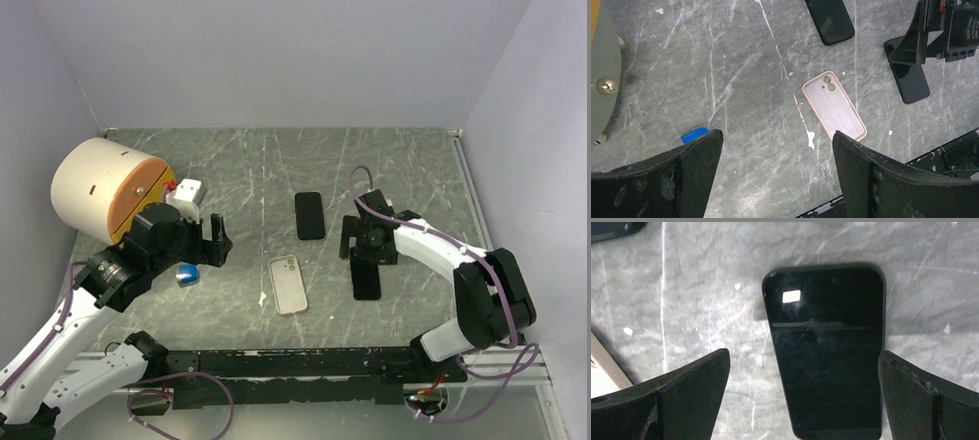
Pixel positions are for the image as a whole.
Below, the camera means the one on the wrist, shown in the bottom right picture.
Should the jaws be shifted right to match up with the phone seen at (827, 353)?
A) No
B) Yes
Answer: B)
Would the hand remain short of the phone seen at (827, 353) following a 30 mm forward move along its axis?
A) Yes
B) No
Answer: B)
